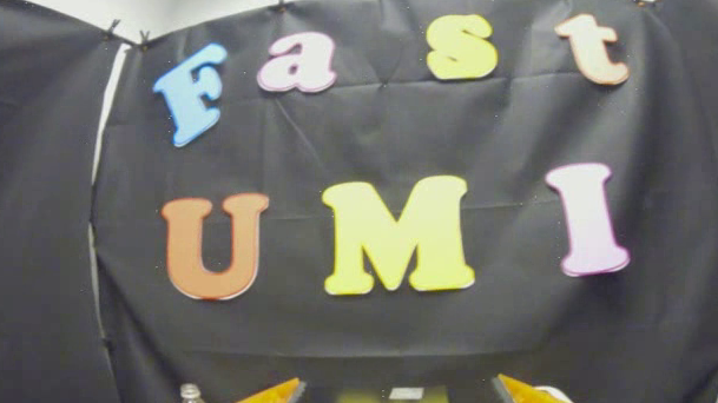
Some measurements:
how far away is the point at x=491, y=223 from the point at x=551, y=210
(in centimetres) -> Approximately 15.1cm
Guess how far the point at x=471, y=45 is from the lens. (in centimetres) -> Approximately 93.0cm
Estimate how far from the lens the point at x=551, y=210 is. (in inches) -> Approximately 31.6in
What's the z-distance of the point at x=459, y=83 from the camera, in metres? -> Approximately 0.921m
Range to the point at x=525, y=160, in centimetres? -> Approximately 84.4cm
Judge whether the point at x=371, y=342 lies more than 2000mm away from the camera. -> No
